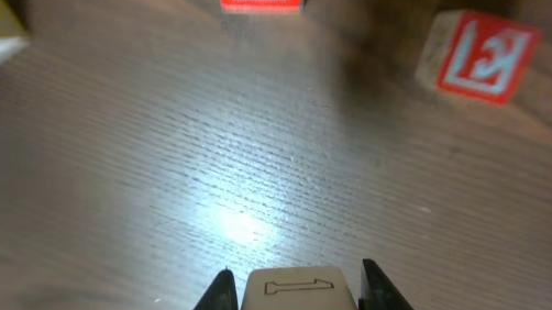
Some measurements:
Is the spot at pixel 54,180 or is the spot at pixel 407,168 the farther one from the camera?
As for the spot at pixel 54,180 and the spot at pixel 407,168, the farther away is the spot at pixel 54,180.
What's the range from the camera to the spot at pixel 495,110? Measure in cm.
The z-distance from the camera to the spot at pixel 495,110 is 16.5 cm.
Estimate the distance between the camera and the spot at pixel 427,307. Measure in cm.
From the viewpoint of this photo, the spot at pixel 427,307 is 21.1 cm away.
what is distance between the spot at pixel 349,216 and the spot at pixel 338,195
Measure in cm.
The spot at pixel 349,216 and the spot at pixel 338,195 sit about 1.4 cm from each other.
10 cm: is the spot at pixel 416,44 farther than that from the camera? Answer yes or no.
Yes.
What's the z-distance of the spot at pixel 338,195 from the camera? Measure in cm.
The z-distance from the camera to the spot at pixel 338,195 is 19.1 cm.
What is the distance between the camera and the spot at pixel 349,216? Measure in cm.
Judging by eye, the spot at pixel 349,216 is 19.5 cm from the camera.
